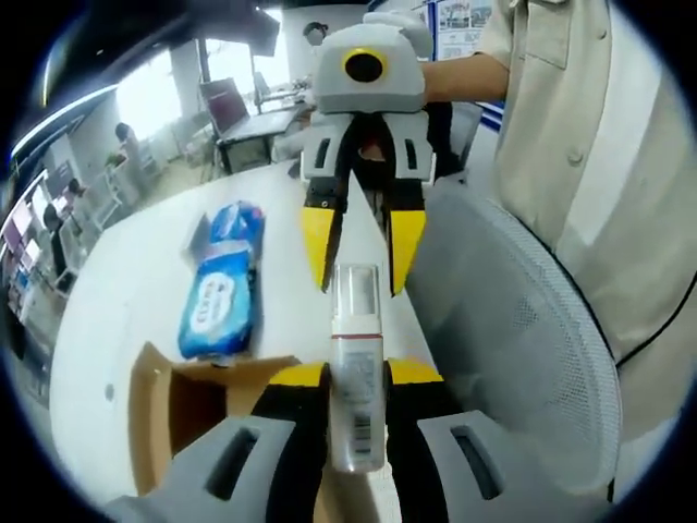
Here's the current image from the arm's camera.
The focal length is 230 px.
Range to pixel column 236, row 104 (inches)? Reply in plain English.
Close to 28.5 inches.
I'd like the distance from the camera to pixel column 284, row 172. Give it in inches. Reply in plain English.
I'd say 24.6 inches.
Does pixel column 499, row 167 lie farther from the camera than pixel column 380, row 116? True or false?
True.
